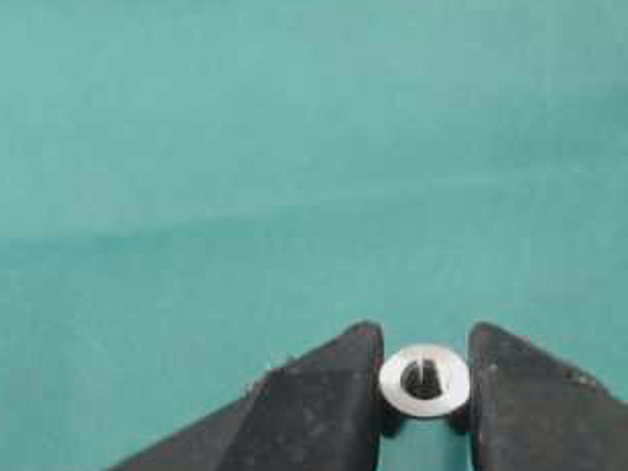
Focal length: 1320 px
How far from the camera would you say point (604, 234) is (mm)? Approximately 342 millimeters.
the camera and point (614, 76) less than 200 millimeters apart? No.
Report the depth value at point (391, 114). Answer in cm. Approximately 38.3 centimeters.
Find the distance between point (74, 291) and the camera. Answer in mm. Approximately 346 millimeters.
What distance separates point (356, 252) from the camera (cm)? Approximately 34.6 centimeters.
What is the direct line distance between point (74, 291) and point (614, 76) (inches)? Approximately 6.5 inches.
